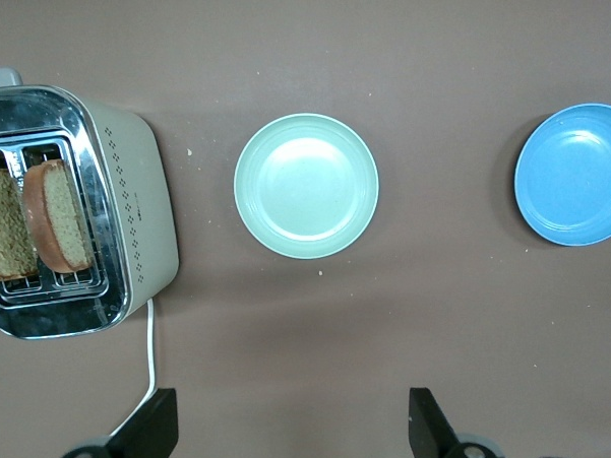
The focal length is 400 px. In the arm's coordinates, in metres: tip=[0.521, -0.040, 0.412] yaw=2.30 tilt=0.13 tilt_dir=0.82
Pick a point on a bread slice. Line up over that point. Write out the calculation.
Bread slice: pixel (53, 212)
Spot straight below the gripper: (308, 230)
Offset right in the picture: about -0.220 m
Offset up in the picture: about 0.058 m
Picture right, in the arm's axes = (cos(yaw), sin(yaw)) = (cos(2.30), sin(2.30)) = (-0.666, 0.746)
Picture up, in the arm's axes = (-sin(yaw), cos(yaw)) = (-0.746, -0.666)
Move = offset right * picture right + offset up * picture up = -0.220 * (-0.666, 0.746) + 0.058 * (-0.746, -0.666) = (0.103, -0.203) m
New position = tip + move = (0.521, -0.040) + (0.103, -0.203) = (0.624, -0.243) m
Distance to move = sqrt(0.103^2 + (-0.203)^2) = 0.228 m
Lined up to begin with (within 0.02 m)? 0.228 >= 0.02, so no
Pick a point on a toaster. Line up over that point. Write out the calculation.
Toaster: pixel (105, 142)
Spot straight below the gripper: (308, 230)
Offset right in the picture: about -0.198 m
Offset up in the picture: about 0.121 m
Picture right, in the arm's axes = (cos(yaw), sin(yaw)) = (cos(2.30), sin(2.30)) = (-0.666, 0.746)
Picture up, in the arm's axes = (-sin(yaw), cos(yaw)) = (-0.746, -0.666)
Move = offset right * picture right + offset up * picture up = -0.198 * (-0.666, 0.746) + 0.121 * (-0.746, -0.666) = (0.042, -0.228) m
New position = tip + move = (0.521, -0.040) + (0.042, -0.228) = (0.563, -0.268) m
Distance to move = sqrt(0.042^2 + (-0.228)^2) = 0.232 m
Lined up to begin with (within 0.02 m)? 0.232 >= 0.02, so no
